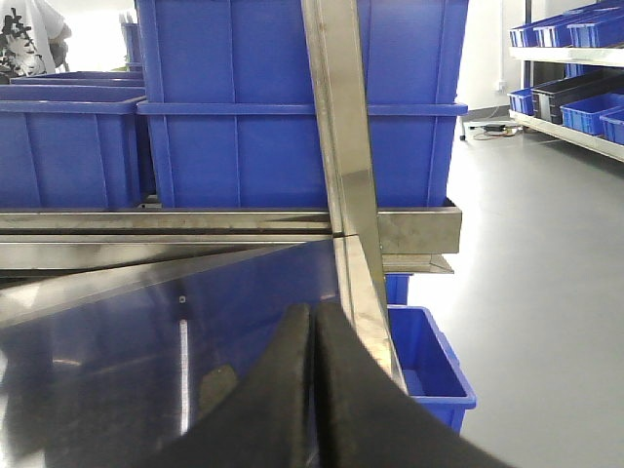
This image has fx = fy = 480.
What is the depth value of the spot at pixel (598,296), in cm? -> Measured from the camera, the spot at pixel (598,296) is 177.2cm away.
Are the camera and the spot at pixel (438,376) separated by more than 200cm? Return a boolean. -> false
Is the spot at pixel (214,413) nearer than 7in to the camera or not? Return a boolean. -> true
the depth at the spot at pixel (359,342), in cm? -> Along the camera's viewing axis, the spot at pixel (359,342) is 10.2cm out.
